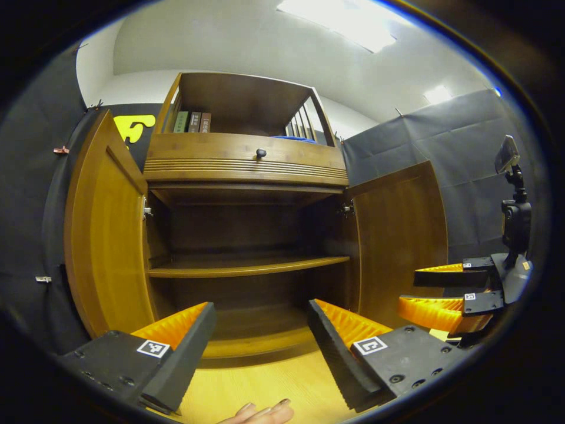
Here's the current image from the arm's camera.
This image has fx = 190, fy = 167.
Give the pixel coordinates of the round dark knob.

(261, 153)

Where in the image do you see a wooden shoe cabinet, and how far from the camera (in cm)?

(245, 176), 44.8 cm

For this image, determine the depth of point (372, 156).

130.2 cm or so.

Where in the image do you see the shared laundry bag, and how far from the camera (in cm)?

I'd need a view that shows the shared laundry bag, and this one doesn't.

